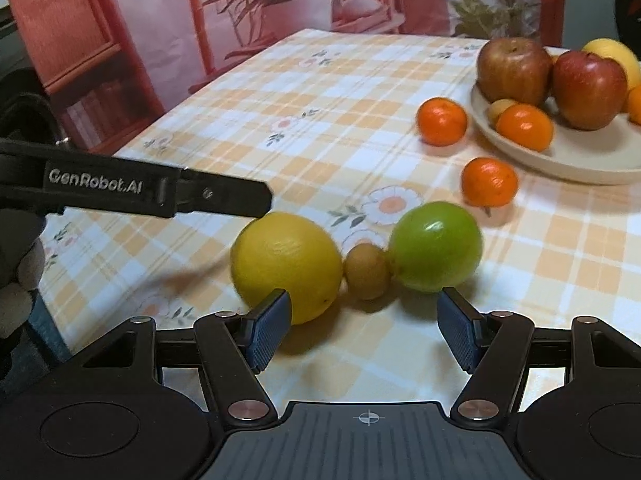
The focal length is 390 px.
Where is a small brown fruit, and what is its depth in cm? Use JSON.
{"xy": [367, 271], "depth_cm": 19.1}
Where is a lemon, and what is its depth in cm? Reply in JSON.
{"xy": [286, 262], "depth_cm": 15.8}
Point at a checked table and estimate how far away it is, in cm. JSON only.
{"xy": [618, 283], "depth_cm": 17.3}
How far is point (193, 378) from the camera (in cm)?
17.4
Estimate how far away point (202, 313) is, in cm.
21.9
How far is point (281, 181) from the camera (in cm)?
30.7
